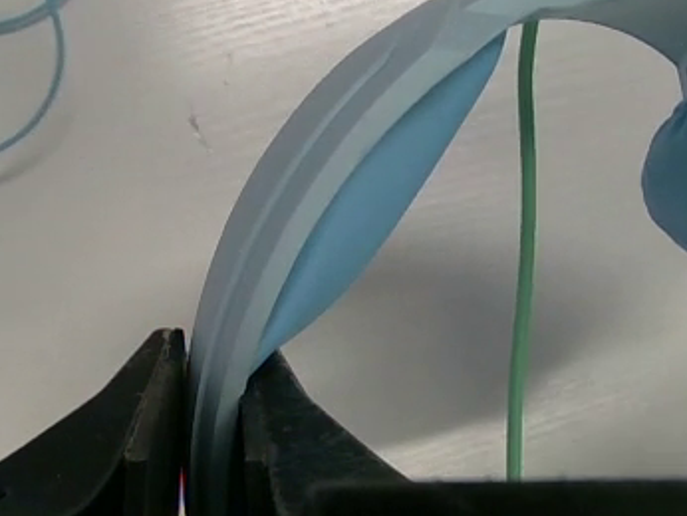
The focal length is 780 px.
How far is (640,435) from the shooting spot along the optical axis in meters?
0.322

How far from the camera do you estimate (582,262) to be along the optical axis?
12.40 inches

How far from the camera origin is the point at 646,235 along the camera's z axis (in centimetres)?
32.0

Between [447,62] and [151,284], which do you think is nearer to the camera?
[447,62]

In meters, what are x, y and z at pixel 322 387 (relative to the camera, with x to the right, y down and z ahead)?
(-0.008, 0.049, 0.296)

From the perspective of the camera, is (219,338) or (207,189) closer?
(219,338)

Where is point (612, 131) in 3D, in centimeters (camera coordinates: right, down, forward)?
(10.3, -4.9, 31.6)

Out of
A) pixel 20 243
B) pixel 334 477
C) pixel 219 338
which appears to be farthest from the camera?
pixel 20 243

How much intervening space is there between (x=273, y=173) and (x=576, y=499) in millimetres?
93

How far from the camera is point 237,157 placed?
28.7 centimetres

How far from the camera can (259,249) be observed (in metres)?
0.114

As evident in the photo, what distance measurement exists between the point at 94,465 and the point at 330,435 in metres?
0.028

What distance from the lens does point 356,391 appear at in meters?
0.299

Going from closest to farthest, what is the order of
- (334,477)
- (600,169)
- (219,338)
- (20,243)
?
(334,477), (219,338), (20,243), (600,169)

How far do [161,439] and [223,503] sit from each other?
0.77 inches

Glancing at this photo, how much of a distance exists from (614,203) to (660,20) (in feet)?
0.598

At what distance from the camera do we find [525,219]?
0.307m

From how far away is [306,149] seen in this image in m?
0.118

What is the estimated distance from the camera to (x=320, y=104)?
12.4cm

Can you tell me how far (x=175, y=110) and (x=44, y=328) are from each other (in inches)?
3.70

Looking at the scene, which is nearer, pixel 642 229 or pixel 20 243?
pixel 20 243

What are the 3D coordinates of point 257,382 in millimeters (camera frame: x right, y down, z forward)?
(-13, 18, 113)
